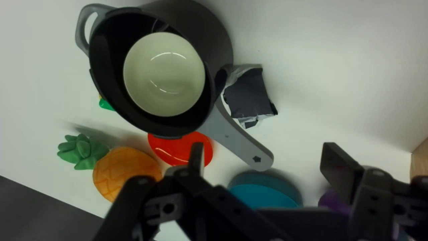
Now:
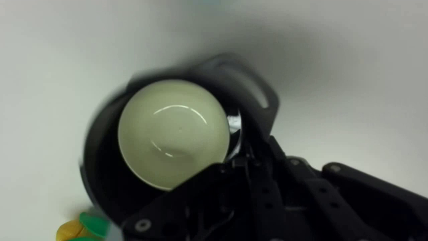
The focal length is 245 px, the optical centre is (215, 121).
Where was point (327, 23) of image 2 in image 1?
out of view
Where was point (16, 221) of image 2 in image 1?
[71, 98]
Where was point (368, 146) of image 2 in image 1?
out of view
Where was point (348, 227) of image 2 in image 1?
on the gripper
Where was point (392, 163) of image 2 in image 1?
out of view
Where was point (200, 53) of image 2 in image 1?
out of view
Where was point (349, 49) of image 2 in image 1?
out of view
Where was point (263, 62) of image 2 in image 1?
out of view
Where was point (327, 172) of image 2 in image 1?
on the gripper
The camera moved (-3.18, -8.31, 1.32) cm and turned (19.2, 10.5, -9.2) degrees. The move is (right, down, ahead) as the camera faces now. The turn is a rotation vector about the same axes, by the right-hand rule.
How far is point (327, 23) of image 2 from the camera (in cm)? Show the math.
Match in image 1: out of view, so can't triangulate
Depth by eye ≈ 18.4 cm
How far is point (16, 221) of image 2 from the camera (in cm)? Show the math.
Match in image 1: (71, 98)
Lens distortion: small
With the camera's turn undone = (71, 98) rotated by (-19.2, -10.5, 9.2) degrees = (0, 153)
Disparity in y = 153 − 221 = -68 px
Pixels from centre = 153 − 121 = 32 px
Depth = (focal length × move down − pixels from centre × move ahead) / disparity = (245 × (-8.31) − 32 × 1.32) / (-68) = (-2035.95 − 42.24) / (-68) = -2078.19 / (-68) = 30.6 cm
